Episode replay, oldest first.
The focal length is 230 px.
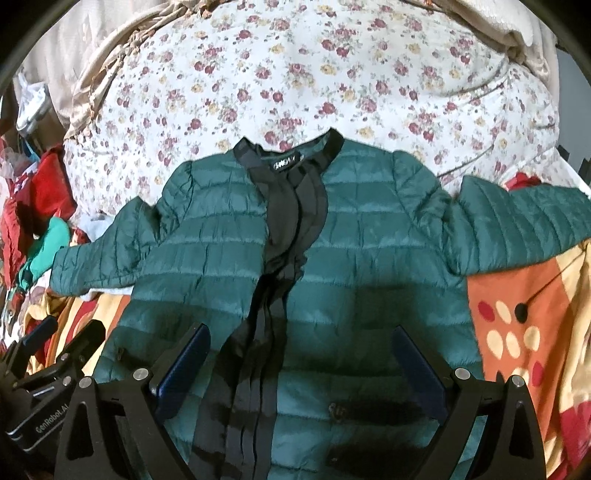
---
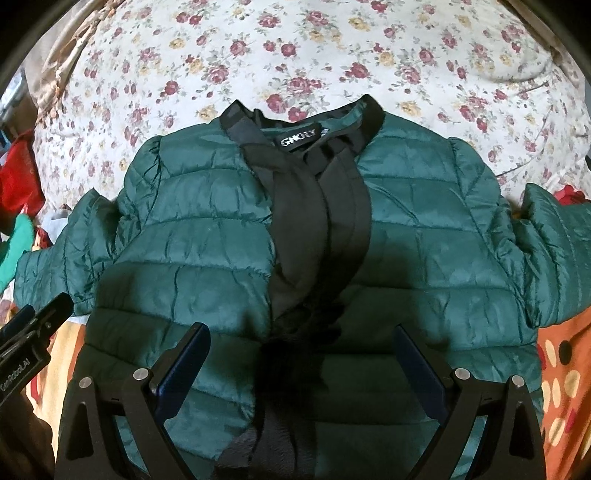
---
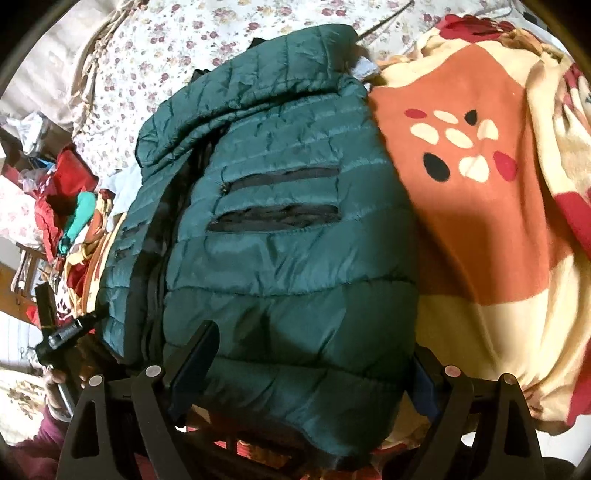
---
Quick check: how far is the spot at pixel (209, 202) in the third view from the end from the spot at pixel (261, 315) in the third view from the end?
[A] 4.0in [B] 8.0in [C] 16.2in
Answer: B
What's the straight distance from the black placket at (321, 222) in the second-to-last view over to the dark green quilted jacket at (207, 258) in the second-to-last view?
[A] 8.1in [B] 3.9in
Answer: B
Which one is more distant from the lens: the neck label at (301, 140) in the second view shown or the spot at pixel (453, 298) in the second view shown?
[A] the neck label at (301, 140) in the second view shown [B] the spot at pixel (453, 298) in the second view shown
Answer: A
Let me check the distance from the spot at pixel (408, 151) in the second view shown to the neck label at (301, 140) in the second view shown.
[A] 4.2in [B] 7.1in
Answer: A
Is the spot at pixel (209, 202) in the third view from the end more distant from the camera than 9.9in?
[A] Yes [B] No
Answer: A
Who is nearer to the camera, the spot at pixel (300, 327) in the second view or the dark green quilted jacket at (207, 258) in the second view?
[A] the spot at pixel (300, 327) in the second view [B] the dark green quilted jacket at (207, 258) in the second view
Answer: A
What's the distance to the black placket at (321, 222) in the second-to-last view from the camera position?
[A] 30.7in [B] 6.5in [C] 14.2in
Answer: B
